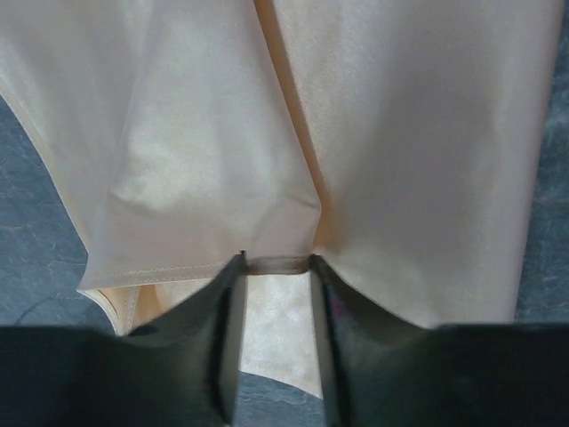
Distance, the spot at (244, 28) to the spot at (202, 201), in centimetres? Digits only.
8.4
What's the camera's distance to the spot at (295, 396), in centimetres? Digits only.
22.1
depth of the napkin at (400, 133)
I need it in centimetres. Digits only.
12.2
